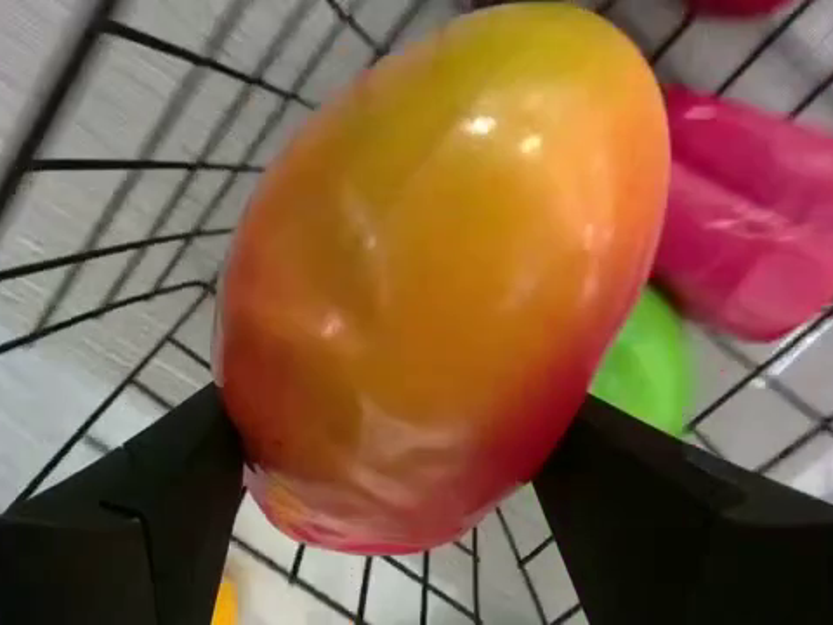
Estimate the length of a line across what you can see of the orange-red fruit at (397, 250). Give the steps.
Real size ≈ 4.9 cm
Endpoints: (264, 178), (598, 360)
Size in pixels = √((598 - 264)² + (360 - 178)²) = 380 px
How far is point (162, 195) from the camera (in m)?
0.226
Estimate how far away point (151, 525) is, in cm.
6.2
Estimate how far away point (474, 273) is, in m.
0.064
